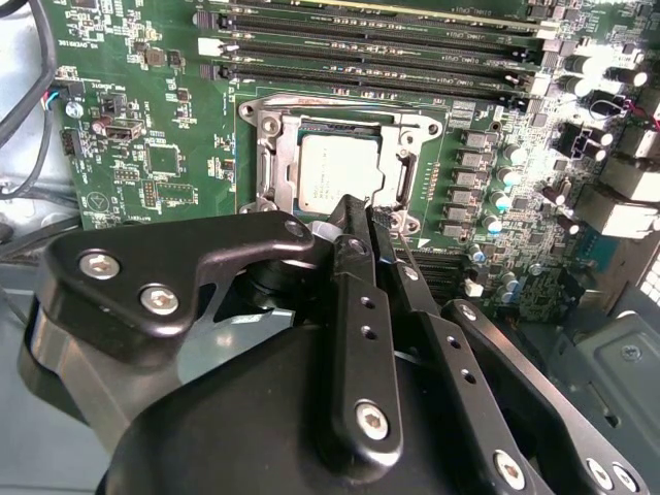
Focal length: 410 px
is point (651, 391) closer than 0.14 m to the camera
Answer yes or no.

no

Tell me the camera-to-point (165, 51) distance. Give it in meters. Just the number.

0.190

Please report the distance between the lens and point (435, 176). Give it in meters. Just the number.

0.221

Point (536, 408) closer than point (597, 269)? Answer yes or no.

yes

